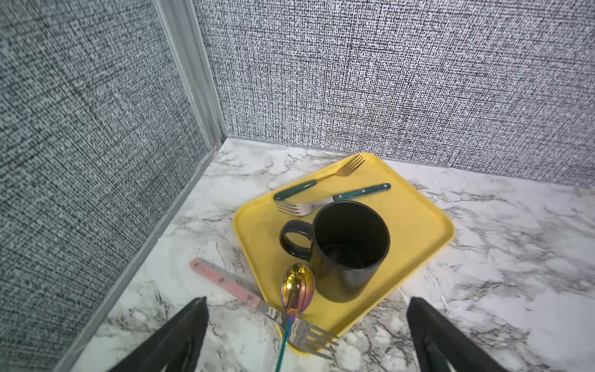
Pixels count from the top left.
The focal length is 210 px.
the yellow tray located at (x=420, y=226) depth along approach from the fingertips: 8.1 in
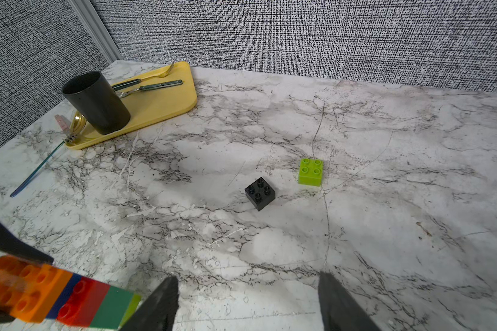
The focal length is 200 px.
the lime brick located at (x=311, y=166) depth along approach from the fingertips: 8.2 in
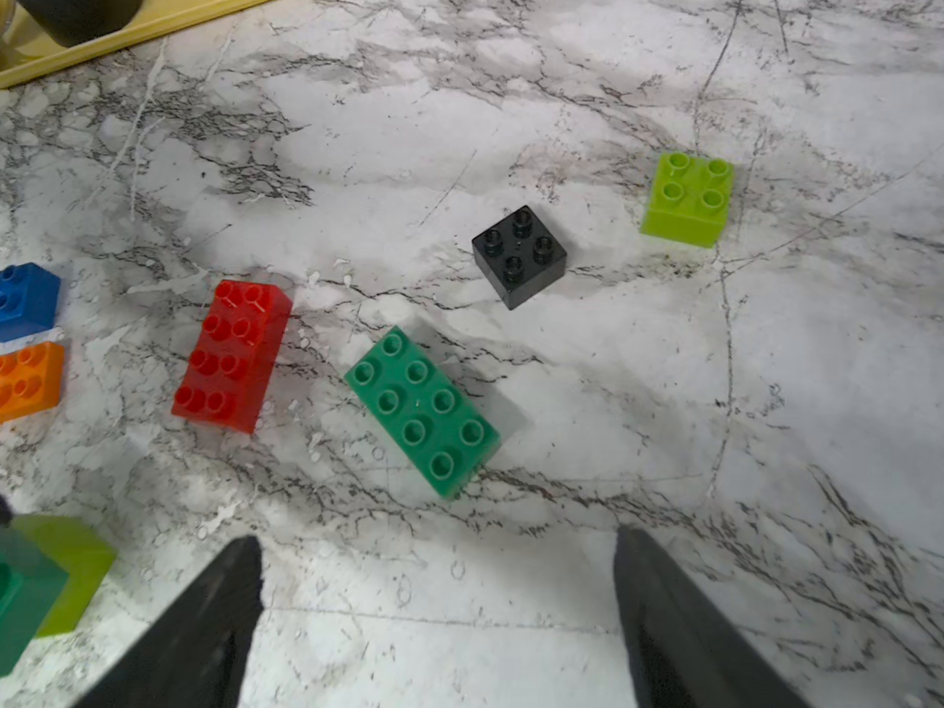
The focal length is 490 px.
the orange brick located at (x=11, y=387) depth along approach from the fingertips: 5.5 in
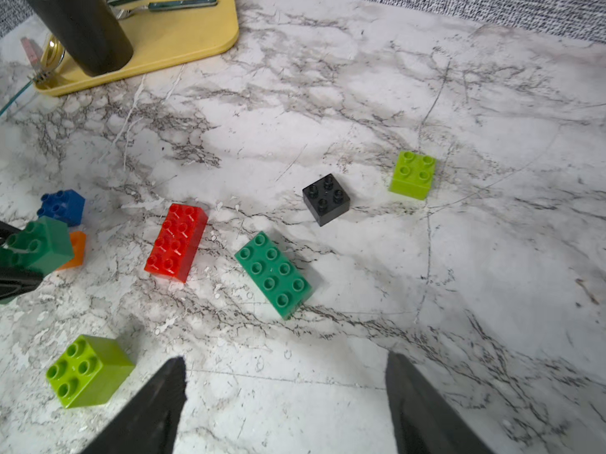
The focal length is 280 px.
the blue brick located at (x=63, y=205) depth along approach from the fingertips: 7.9 in
